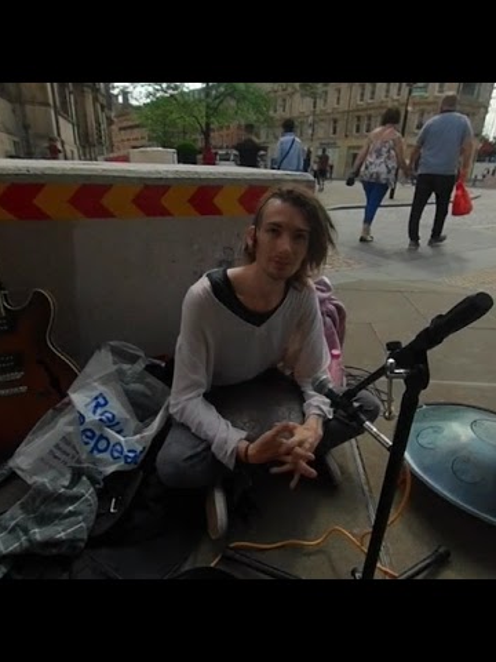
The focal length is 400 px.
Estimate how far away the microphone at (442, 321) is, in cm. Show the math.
Opposite edges: (405, 349), (490, 295)
Physical size across the view ≈ 22.6 cm
Size in the image = √((490 − 405)² + (349 − 295)²) = 101 px
Distance from the camera = focal length × physical size ÷ size in the image = 400 × 22.6 ÷ 101 = 89.5 cm
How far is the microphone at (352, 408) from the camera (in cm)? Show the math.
Opposite edges: (313, 384), (392, 441)
Physical size across the view ≈ 32.1 cm
Size in the image = √((392 − 313)² + (441 − 384)²) = 97 px
Distance from the camera = focal length × physical size ÷ size in the image = 400 × 32.1 ÷ 97 = 132.4 cm
